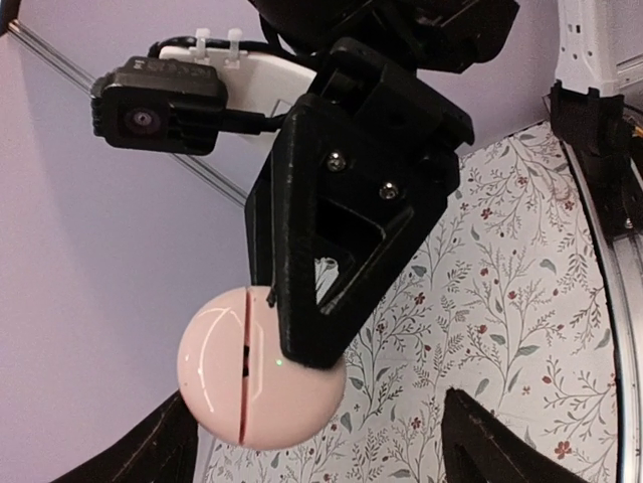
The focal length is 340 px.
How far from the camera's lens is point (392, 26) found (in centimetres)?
16.6

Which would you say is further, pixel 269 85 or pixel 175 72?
pixel 269 85

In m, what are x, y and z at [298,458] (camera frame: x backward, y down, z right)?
(-0.460, 0.346, -0.031)

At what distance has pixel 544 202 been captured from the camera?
0.40 metres

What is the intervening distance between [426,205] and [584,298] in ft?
1.07

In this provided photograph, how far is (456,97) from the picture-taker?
0.53 m

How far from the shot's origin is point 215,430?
0.08 m

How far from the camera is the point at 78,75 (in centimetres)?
62.3

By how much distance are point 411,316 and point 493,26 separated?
1.303 ft

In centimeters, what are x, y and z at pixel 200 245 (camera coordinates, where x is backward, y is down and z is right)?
(-78.3, 1.9, -28.1)

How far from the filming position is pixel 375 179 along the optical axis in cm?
11.4

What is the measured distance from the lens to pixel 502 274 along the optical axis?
400 millimetres

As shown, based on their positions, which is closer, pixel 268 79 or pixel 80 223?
pixel 268 79

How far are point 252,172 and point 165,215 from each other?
9.31 inches

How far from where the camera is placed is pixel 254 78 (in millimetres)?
132

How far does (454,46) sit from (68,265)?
0.71 m

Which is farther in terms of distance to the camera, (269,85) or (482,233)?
(482,233)

